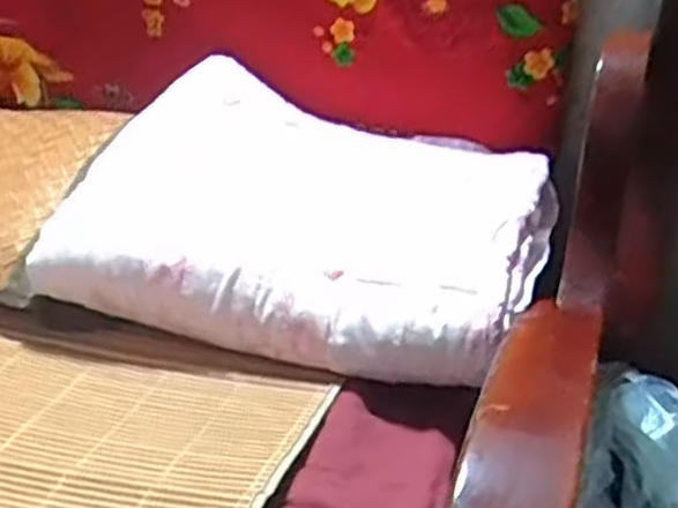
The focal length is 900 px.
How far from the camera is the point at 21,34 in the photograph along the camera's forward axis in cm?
116.2

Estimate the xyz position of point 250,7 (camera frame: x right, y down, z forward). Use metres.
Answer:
(-0.102, -0.284, 1.045)

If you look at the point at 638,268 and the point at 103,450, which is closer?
the point at 103,450

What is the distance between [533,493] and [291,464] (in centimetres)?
20.1

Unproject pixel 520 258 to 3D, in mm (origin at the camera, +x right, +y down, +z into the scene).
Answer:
(164, 4, 810)

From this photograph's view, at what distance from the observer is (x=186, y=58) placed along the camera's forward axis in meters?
1.100

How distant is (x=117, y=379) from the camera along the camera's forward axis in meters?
0.803

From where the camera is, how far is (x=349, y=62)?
3.429 ft

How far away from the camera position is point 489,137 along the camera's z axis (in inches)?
41.69

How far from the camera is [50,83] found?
117.6cm

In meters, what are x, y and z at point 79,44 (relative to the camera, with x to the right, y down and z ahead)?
(-0.322, -0.260, 1.136)

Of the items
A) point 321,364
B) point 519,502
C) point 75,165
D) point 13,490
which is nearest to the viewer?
point 519,502

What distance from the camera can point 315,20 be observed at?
1032 mm

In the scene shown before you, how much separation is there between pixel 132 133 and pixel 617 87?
0.506 m

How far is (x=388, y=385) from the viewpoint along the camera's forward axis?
0.771 meters

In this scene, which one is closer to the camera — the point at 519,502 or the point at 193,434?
the point at 519,502

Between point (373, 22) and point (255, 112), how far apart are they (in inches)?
6.55

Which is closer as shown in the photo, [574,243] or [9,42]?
[574,243]

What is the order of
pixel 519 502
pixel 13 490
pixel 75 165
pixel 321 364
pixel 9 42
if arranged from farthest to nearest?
pixel 9 42 > pixel 75 165 > pixel 321 364 > pixel 13 490 > pixel 519 502

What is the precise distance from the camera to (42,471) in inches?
26.84

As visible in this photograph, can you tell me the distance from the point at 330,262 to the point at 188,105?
0.304m

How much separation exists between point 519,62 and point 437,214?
0.244 meters

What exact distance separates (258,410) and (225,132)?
375mm
